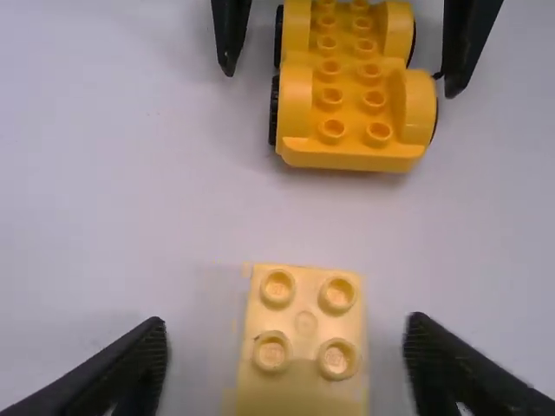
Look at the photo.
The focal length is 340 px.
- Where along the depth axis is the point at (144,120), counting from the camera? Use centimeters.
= 14.6
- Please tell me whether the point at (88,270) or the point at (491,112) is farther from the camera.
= point at (491,112)
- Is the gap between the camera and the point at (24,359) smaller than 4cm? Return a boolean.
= false
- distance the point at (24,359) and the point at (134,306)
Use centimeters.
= 3.3
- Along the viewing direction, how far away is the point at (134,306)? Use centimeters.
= 10.8
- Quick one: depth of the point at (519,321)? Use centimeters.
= 11.3
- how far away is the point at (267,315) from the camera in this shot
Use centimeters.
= 8.8
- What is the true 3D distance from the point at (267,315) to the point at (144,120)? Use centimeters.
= 10.5
